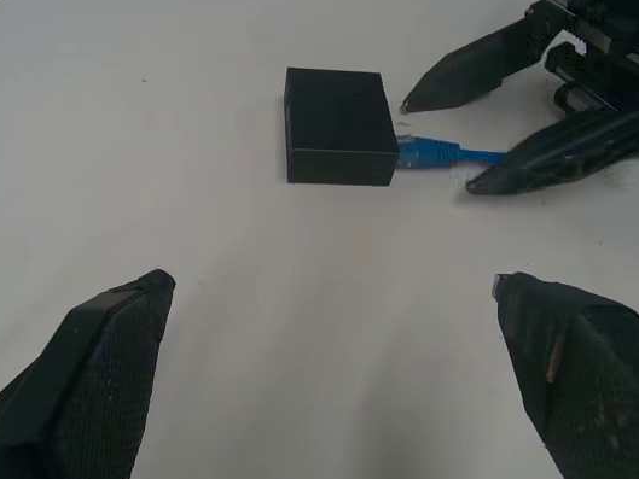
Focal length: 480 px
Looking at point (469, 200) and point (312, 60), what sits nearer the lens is point (469, 200).
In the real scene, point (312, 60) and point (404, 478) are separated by 198 mm, point to point.
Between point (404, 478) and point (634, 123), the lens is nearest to point (404, 478).
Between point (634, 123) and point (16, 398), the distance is 208 mm.
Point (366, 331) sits 160 mm from the camera.
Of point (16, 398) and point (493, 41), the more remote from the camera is point (493, 41).
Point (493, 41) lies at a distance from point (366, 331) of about 150 mm.
